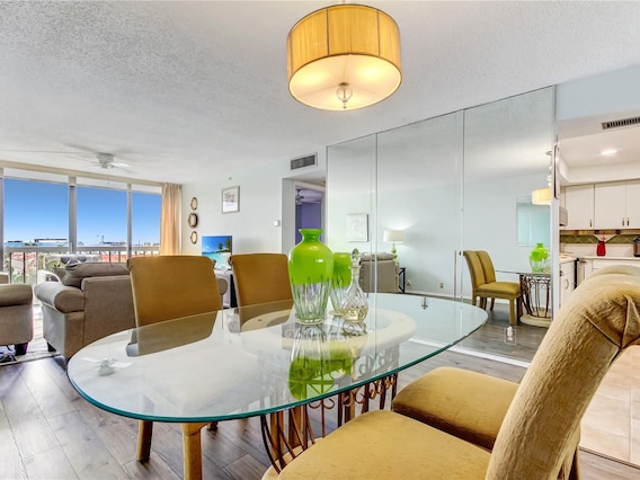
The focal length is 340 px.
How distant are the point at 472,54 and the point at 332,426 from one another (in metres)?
2.54

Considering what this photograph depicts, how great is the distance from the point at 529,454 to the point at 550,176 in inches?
123

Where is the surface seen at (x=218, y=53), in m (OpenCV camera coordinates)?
(-0.70, -1.27, 2.29)

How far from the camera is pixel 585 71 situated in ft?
8.43

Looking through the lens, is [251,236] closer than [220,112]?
No

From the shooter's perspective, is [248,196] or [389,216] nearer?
[389,216]

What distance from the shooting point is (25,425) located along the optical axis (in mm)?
1833

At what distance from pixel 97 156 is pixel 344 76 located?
4.67 meters

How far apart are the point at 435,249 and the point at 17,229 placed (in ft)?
22.1

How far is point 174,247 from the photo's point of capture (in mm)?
7174

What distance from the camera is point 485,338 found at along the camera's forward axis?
3424 millimetres

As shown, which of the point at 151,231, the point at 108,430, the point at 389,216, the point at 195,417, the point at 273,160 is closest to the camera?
the point at 195,417

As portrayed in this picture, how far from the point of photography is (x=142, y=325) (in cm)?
171

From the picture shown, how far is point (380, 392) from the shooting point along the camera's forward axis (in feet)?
4.83

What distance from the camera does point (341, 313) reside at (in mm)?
1726

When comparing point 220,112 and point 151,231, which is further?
point 151,231

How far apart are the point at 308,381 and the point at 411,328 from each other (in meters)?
0.75

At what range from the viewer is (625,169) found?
488 centimetres

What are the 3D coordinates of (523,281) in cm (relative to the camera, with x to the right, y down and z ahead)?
(191, 39, 322)

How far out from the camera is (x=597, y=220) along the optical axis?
5.19 metres

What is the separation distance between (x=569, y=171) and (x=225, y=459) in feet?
19.3

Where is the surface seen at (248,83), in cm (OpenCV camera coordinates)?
(-58, -127, 273)

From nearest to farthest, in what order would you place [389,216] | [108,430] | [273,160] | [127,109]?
[108,430] → [127,109] → [389,216] → [273,160]
